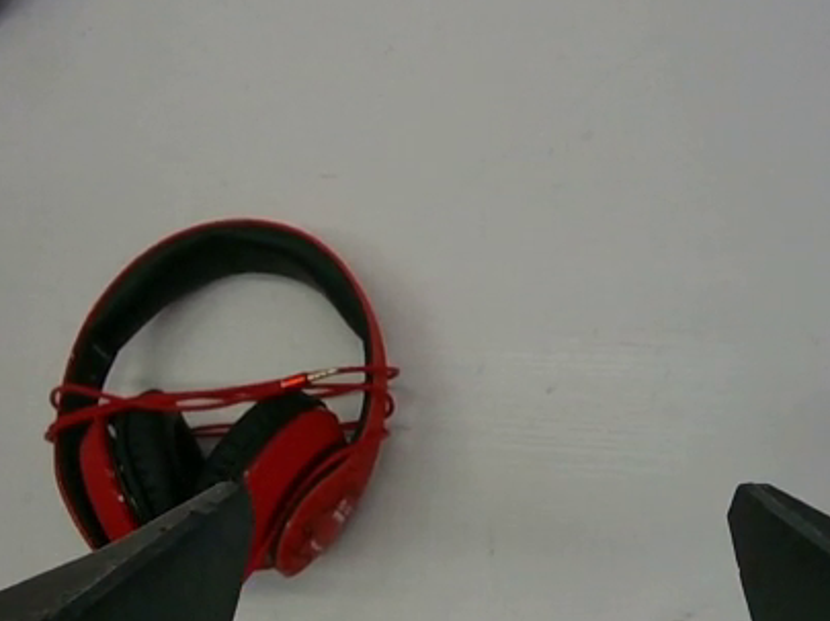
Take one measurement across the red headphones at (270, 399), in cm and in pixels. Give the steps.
True size ≈ 16.2 cm
Opposite edges: (69, 367), (387, 418)
Apparent size = sqrt((387 - 69)^2 + (418 - 367)^2) = 322 px
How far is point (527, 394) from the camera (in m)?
0.425
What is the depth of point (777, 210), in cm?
43.8
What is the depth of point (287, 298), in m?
0.449
